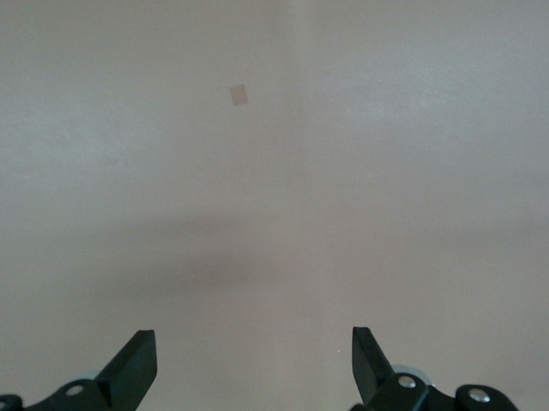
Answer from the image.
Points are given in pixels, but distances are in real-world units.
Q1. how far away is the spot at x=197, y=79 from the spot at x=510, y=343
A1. 694 millimetres

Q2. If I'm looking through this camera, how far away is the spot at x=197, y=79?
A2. 521 millimetres

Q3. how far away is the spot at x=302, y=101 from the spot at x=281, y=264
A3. 270 millimetres

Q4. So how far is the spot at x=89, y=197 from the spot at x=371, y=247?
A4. 484 millimetres

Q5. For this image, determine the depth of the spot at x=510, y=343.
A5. 576 millimetres

